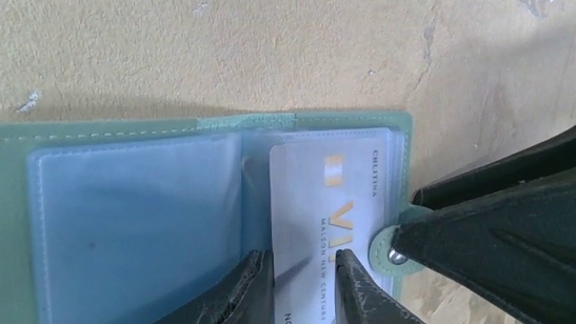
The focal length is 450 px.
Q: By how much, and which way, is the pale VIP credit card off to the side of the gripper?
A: Just about 0.9 cm right.
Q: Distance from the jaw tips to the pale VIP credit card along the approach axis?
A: 2.6 cm.
